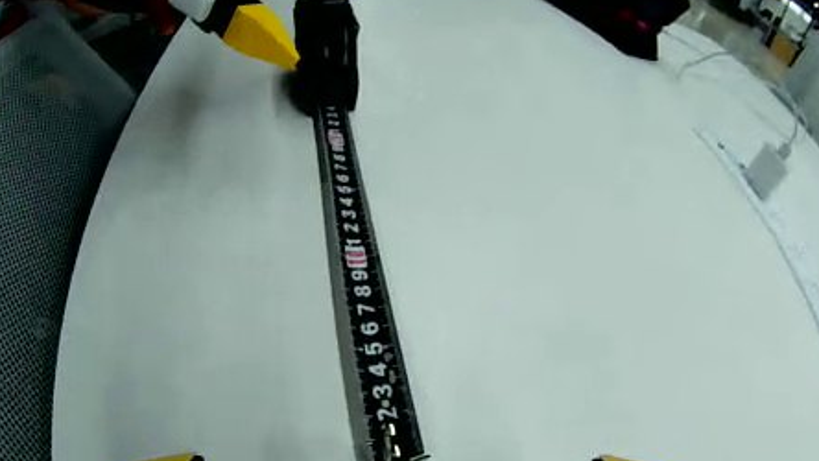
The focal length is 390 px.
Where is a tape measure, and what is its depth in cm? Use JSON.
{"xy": [382, 415], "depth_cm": 15.0}
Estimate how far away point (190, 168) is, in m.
0.240
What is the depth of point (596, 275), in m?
0.204
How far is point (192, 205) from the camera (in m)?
0.222
